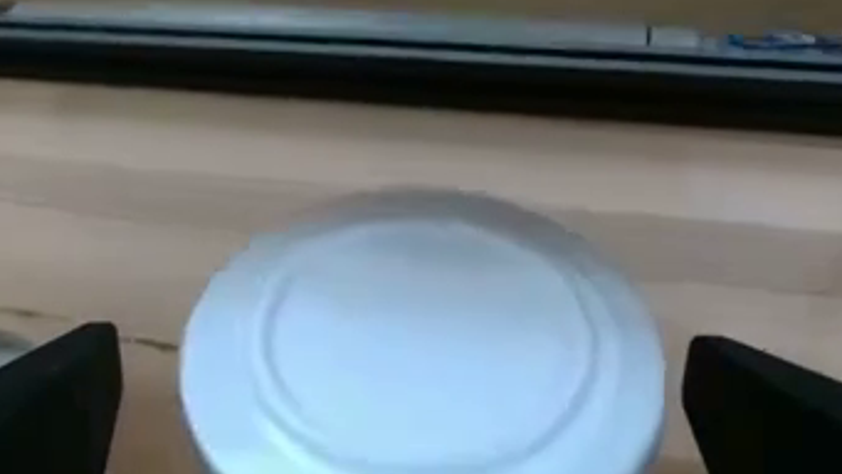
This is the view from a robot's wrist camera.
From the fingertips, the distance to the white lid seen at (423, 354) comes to 4cm.
